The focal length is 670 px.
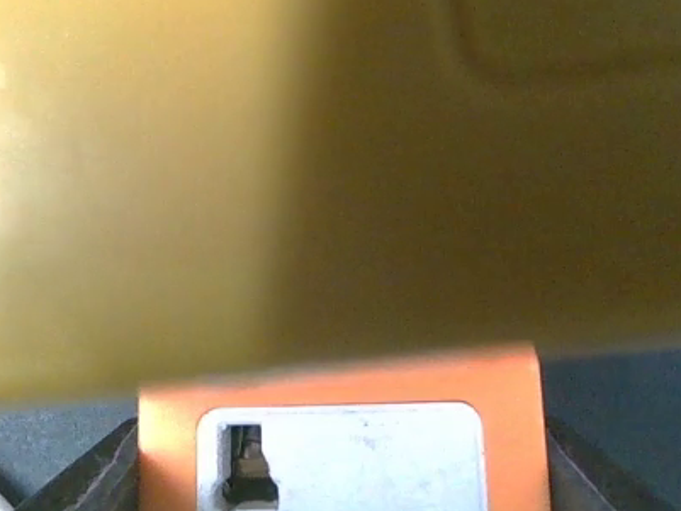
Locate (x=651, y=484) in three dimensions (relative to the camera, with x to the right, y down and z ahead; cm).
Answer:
(5.4, 4.0, 11.8)

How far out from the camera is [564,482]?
7.8cm

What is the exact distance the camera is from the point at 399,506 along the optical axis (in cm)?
8.1

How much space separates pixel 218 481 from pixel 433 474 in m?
0.026

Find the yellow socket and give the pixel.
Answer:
(298, 65)

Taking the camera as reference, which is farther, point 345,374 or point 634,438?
point 634,438

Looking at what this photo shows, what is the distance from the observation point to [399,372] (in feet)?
0.274

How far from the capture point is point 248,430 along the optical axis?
0.085m

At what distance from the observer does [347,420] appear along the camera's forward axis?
0.083 meters

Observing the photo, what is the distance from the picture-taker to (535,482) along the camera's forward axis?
0.084m

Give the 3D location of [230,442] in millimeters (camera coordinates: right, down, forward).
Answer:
(-14, 24, 85)

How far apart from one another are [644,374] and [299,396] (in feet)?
0.236

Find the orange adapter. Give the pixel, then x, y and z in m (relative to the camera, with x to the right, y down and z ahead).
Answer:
(342, 489), at (0.000, 0.028, 0.082)

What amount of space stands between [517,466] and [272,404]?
1.21 inches

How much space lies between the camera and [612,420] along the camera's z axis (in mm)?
121

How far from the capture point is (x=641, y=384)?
122 millimetres

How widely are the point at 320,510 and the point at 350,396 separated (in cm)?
1.4

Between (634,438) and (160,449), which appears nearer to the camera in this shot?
(160,449)
